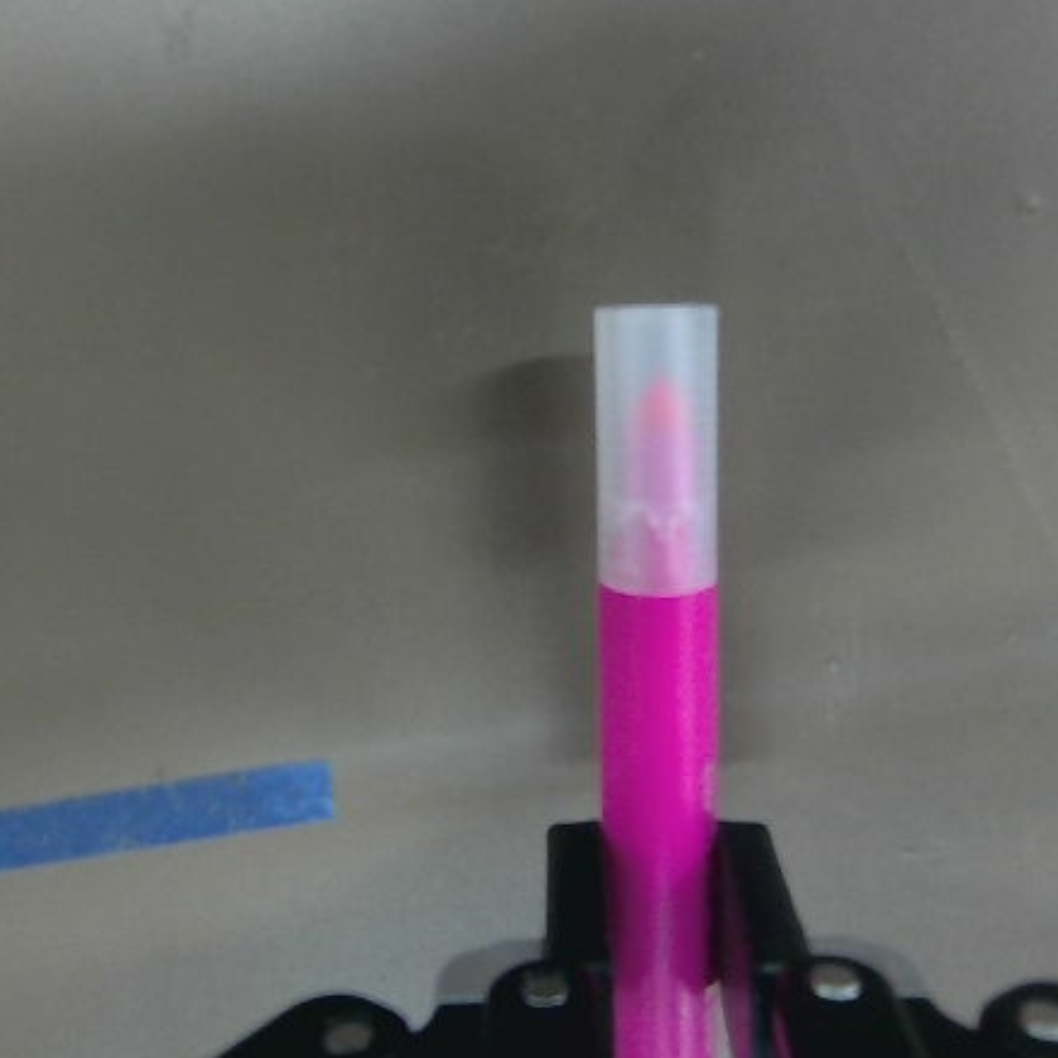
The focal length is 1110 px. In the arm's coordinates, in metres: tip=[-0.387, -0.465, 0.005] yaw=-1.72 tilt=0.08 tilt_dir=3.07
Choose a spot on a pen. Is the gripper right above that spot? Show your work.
Pen: pixel (656, 367)
Where the gripper would land: (656, 890)
Error right in the image ≈ -0.001 m
Error up in the image ≈ 0.075 m
Image right, in the arm's axes = (cos(yaw), sin(yaw)) = (cos(-1.72), sin(-1.72)) = (-0.149, -0.989)
Image up, in the arm's axes = (-sin(yaw), cos(yaw)) = (0.989, -0.149)
Move = error right * image right + error up * image up = -0.001 * (-0.149, -0.989) + 0.075 * (0.989, -0.149) = (0.074, -0.010) m
New position = tip + move = (-0.387, -0.465) + (0.074, -0.010) = (-0.313, -0.475) m
Distance to move = sqrt(0.074^2 + (-0.010)^2) = 0.075 m
Lined up (within 0.02 m)? 0.075 >= 0.02, so no
